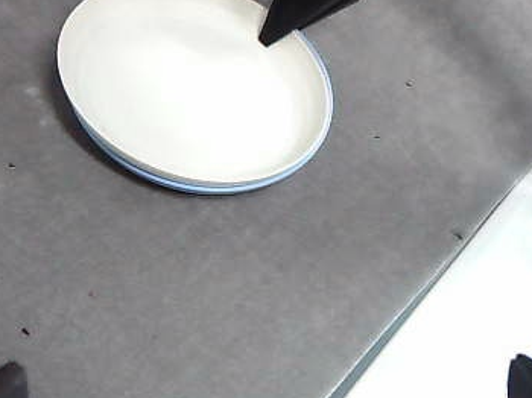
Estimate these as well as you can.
Which direction, left or right, aligns the end effector with the white plate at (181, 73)?
Left
Along the gripper's forward direction, how far do the fingertips have left to the white plate?
Approximately 441 mm
